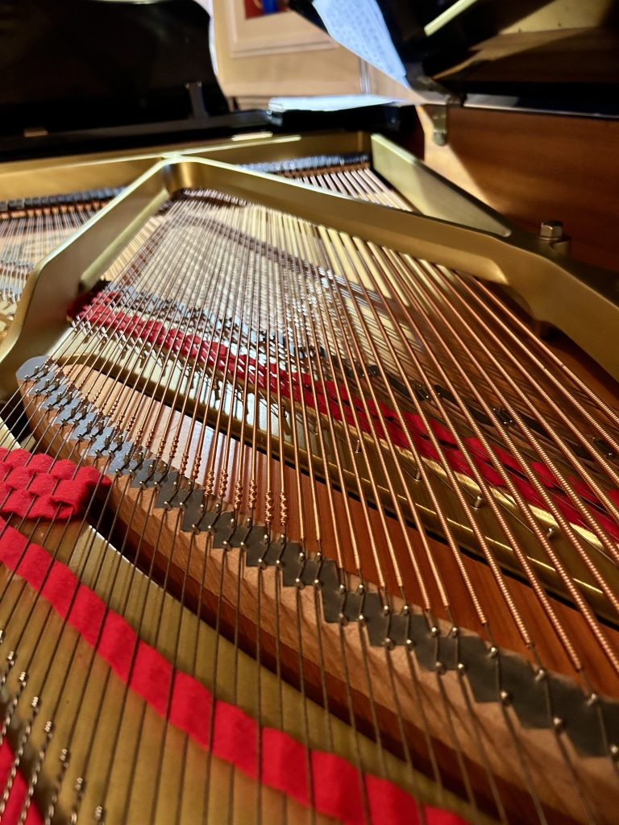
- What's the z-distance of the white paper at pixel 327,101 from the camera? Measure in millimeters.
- 1934 millimeters
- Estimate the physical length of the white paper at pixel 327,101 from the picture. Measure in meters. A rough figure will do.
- 0.27 meters
